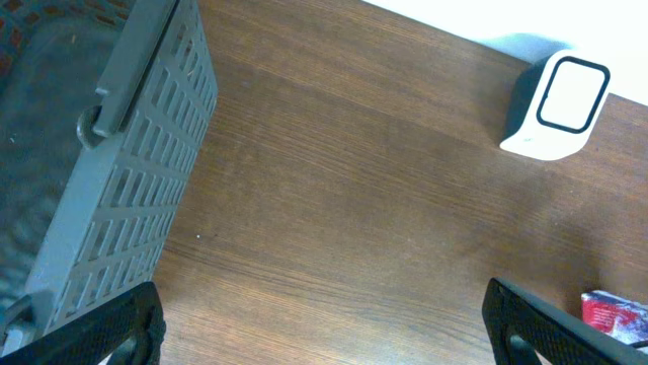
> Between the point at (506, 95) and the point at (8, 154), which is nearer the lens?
point at (8, 154)
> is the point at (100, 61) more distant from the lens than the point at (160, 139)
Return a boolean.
true
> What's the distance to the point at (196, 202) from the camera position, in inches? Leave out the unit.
16.9
